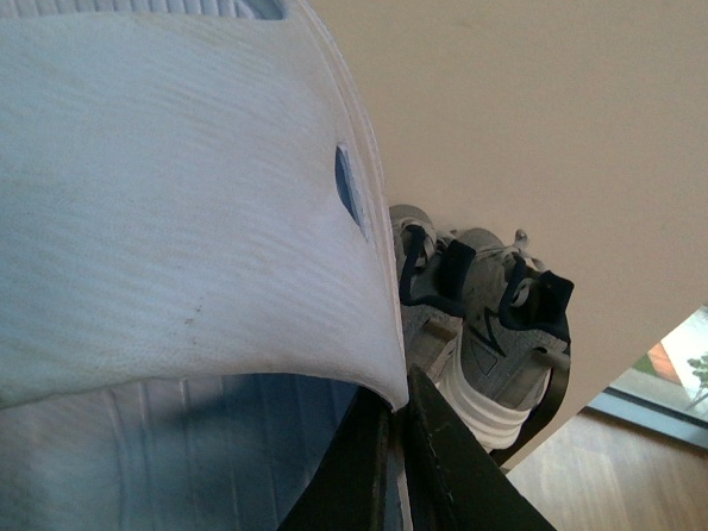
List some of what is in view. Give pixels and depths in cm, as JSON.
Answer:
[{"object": "white-soled shoe", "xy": [155, 198], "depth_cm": 6.5}]

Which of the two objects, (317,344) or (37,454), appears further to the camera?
(37,454)

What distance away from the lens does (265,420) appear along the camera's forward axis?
0.380 feet

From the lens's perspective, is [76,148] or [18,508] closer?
[76,148]

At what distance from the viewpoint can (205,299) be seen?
62mm

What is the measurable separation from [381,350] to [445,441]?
0.70 inches

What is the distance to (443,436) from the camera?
75mm

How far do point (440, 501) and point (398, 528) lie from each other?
0.024 metres

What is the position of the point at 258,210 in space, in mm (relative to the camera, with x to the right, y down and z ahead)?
(-14, -8, 71)

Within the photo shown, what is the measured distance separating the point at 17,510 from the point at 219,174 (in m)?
0.103

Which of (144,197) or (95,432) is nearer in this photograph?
(144,197)

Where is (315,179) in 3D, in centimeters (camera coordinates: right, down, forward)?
(-0.7, -1.5, 8.2)

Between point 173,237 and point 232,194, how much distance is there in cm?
1.1

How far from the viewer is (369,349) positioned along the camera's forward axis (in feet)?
0.258

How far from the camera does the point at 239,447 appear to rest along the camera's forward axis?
0.116m

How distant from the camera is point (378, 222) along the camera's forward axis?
95 mm

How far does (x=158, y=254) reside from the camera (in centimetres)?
6.3

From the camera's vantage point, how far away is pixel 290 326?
0.069m
